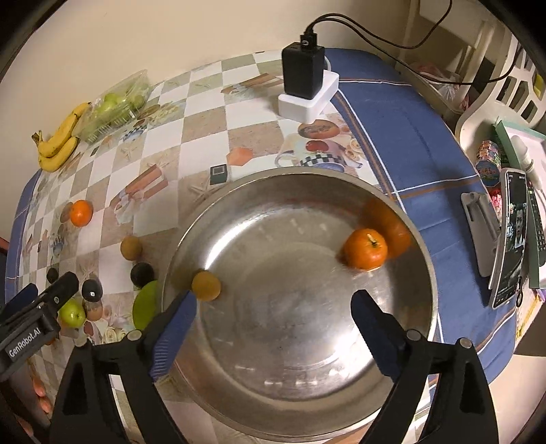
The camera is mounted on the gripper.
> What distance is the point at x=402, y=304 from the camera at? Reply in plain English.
The distance from the camera to the point at x=402, y=304 is 155 mm.
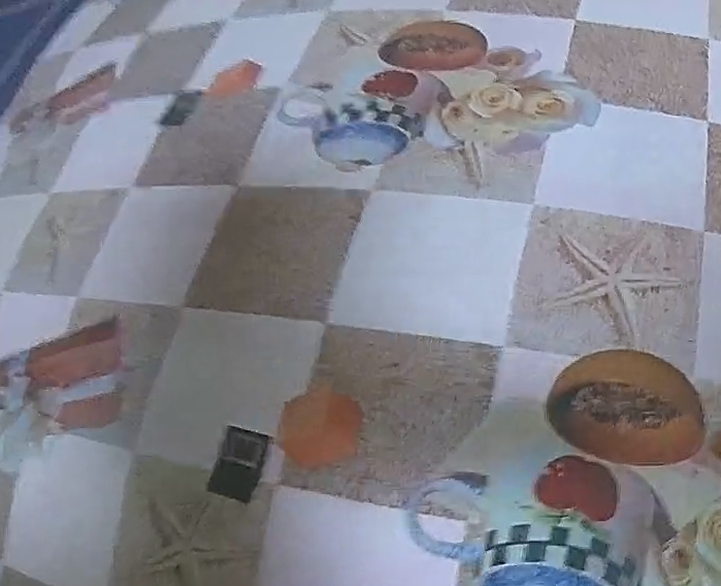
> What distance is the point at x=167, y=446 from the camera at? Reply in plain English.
The distance from the camera to the point at x=167, y=446 is 232 mm.
